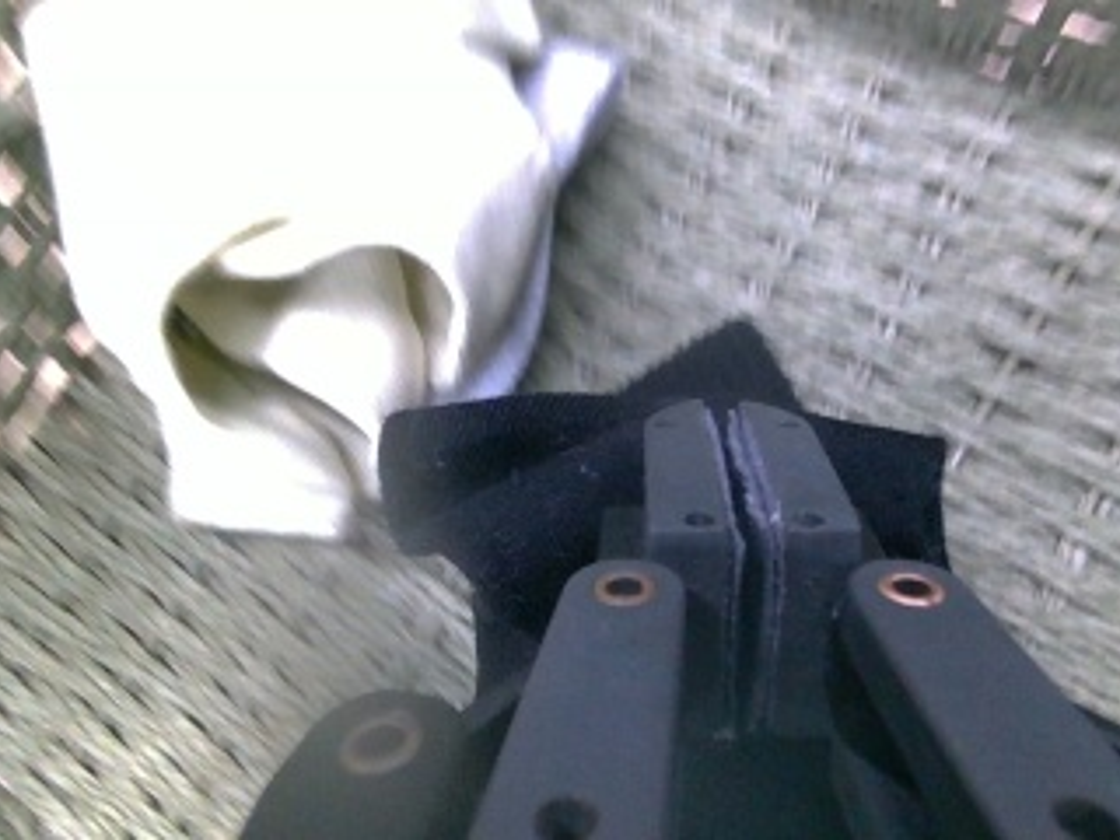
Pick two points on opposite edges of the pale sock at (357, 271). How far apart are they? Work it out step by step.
True span ≈ 8.0 cm
Endpoints: (68, 271), (547, 271)
Apparent span = 547 − 68 = 479 px
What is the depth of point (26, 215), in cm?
15.4
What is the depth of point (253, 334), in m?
0.12
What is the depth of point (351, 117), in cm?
12.4
